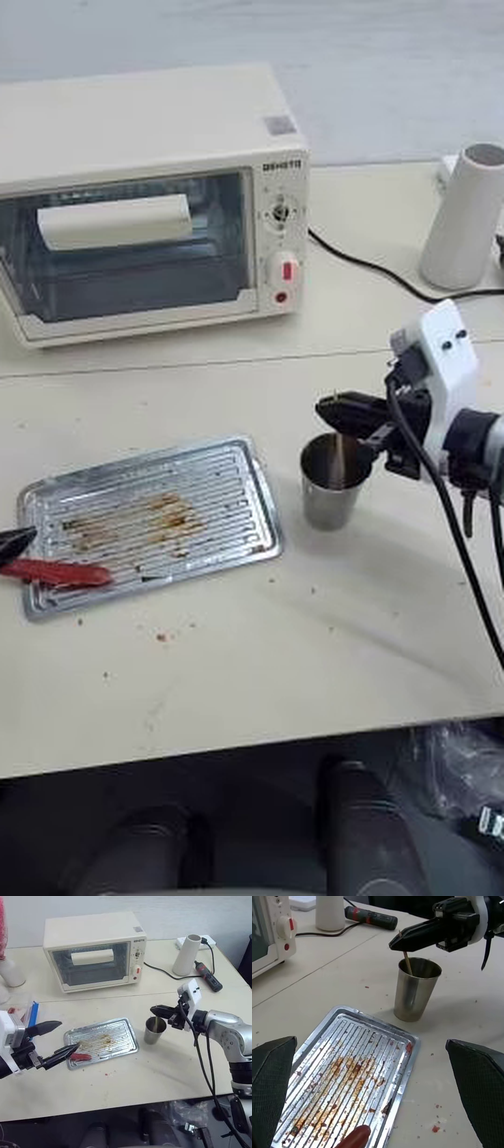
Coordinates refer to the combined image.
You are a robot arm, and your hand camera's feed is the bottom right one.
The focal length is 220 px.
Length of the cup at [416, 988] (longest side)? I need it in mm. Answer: 93 millimetres, roughly.
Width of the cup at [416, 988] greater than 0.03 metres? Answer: Yep
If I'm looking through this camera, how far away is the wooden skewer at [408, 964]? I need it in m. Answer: That's 0.321 metres.
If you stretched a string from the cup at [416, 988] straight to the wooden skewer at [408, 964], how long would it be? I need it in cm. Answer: It comes to 4.2 centimetres.
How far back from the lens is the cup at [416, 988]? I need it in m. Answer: It's 0.305 metres away.
